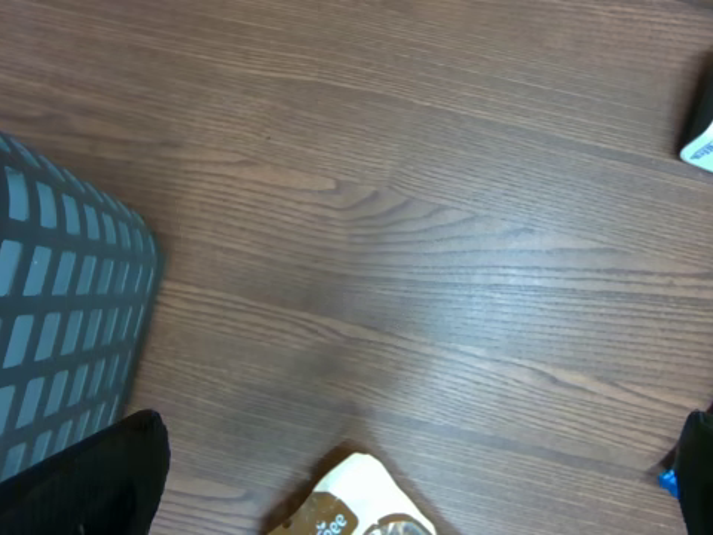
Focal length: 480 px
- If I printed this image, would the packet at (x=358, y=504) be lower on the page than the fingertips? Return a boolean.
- True
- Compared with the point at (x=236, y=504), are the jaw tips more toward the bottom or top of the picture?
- Top
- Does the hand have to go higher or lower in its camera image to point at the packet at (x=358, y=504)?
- Down
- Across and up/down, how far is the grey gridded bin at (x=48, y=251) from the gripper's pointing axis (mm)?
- Left 183mm; down 25mm
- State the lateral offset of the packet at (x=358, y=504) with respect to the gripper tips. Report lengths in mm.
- Left 47mm
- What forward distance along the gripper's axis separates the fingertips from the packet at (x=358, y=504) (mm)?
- 200mm
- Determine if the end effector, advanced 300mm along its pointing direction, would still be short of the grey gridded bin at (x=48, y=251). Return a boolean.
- False
